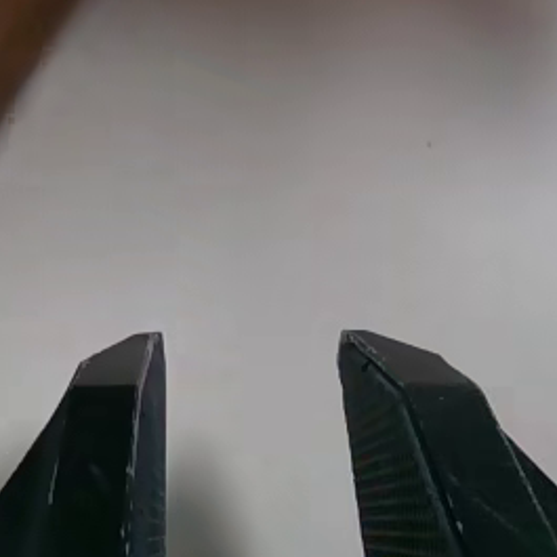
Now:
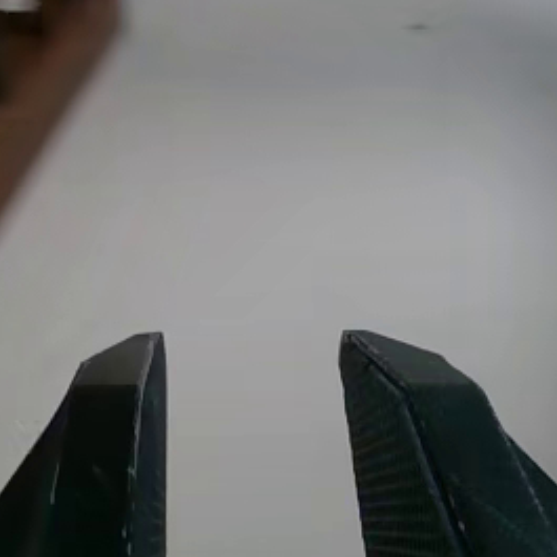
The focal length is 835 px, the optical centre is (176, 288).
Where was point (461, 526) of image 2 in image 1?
on the gripper
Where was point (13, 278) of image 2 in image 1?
[12, 199]
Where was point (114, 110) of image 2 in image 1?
[128, 3]
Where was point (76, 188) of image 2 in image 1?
[86, 93]
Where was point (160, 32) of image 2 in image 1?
out of view
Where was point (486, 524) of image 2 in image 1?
on the gripper
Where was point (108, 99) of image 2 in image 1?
out of view
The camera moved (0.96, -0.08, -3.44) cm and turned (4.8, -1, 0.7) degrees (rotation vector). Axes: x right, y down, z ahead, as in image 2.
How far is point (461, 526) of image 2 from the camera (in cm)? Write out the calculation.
In image 1: it moves with the camera, so can't triangulate
Depth: about 6.4 cm
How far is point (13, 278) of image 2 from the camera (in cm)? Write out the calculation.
In image 1: (12, 199)
Lens distortion: small
With the camera's turn undone = (12, 199) rotated by (-4.8, 1, -0.7) degrees = (27, 271)
Shift in x = 27 - 13 = 14 px
Pixels from centre = 27 - 176 = -149 px
Depth = (focal length * move right - pixels from centre * move ahead) / shift = (835 * 0.96 - (-149) * (-3.44)) / 14 = (801.6 - 512.56) / 14 = 289.04 / 14 = 20.6 cm
